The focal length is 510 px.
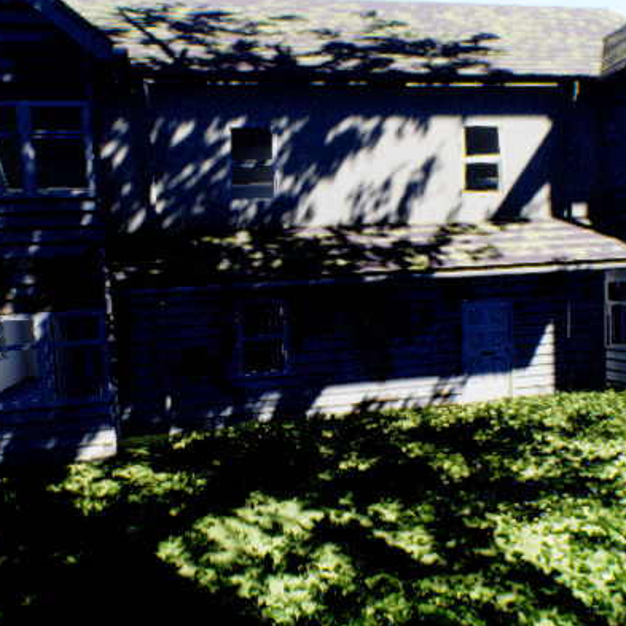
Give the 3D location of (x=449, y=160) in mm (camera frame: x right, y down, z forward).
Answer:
(2842, -3245, 11340)

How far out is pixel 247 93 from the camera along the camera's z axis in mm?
10123

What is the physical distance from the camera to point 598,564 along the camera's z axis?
569 centimetres

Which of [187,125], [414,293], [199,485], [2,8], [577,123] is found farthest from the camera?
[577,123]

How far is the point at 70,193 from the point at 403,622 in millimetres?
7761

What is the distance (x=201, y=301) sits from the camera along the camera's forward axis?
9.98 metres

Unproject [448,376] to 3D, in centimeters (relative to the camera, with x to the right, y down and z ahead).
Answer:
(288, 140, 1149)

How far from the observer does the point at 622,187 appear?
11.9 m

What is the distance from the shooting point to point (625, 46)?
40.3ft

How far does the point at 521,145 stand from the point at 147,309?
28.8 feet

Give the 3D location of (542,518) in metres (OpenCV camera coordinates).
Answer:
(2.77, 2.53, 6.55)

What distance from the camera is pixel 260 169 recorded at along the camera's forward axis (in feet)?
64.9

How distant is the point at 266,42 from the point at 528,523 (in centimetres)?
1065

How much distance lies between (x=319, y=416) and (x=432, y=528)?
4622 mm

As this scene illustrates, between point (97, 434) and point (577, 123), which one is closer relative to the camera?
point (97, 434)

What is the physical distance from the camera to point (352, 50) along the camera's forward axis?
11661 millimetres

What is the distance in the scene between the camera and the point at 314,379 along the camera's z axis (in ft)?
35.0

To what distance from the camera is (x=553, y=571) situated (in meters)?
5.44

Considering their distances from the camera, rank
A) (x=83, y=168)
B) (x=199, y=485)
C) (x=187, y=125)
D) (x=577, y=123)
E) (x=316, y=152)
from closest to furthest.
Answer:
(x=199, y=485) → (x=187, y=125) → (x=316, y=152) → (x=577, y=123) → (x=83, y=168)

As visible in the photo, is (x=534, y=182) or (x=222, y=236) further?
(x=534, y=182)

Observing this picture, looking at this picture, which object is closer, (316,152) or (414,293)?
(316,152)

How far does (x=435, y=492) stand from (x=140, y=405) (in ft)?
18.8

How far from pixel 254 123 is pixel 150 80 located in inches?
82.7
